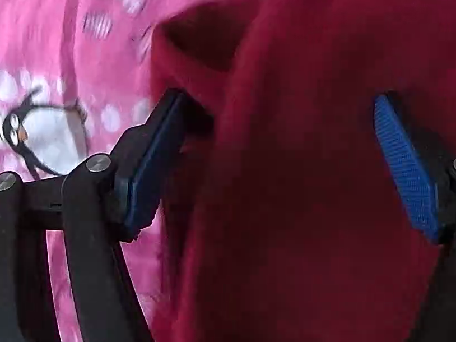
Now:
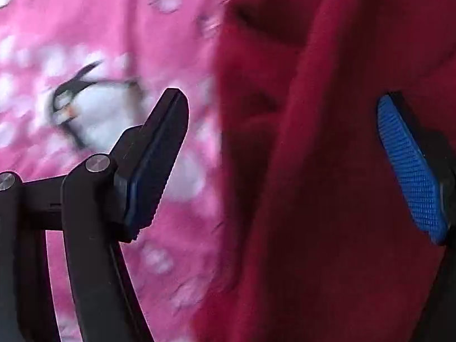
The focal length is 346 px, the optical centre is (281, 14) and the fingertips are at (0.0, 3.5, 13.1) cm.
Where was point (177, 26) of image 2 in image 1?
[111, 50]
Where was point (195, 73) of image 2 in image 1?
[129, 96]
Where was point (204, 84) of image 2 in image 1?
[139, 107]
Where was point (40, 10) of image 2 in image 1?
out of view
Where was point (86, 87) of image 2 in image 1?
[32, 111]
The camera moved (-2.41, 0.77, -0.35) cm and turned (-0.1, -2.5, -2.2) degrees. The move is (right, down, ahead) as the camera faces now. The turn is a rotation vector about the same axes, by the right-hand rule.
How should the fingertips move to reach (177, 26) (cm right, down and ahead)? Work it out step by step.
In image 1: (111, 50)
Lens distortion: too large to triangulate
Depth ≈ 14.2 cm
Right of the camera = (x - centre x) * depth / focal length = (177 - 281) * 14.2 / 346 = -4.3 cm
Down from the camera = (y - centre y) * depth / focal length = (26 - 14) * 14.2 / 346 = 0.5 cm
From the fingertips = (right, down, depth) - fingertips = (-4.3, 0.5, 14.2) - (0.0, 3.5, 13.1) = (-4.3, -3.0, 1.1) cm
Would closing now pinch that exact spot? no
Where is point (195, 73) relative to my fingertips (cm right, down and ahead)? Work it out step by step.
In image 1: (129, 96)
Lens distortion: too large to triangulate
Depth ≈ 14.2 cm
Right of the camera ≈ -3.7 cm
Down from the camera ≈ 2.5 cm
From the fingertips = (right, down, depth) - fingertips = (-3.7, 2.5, 14.2) - (0.0, 3.5, 13.1) = (-3.7, -1.0, 1.1) cm
Would closing now pinch that exact spot? maybe
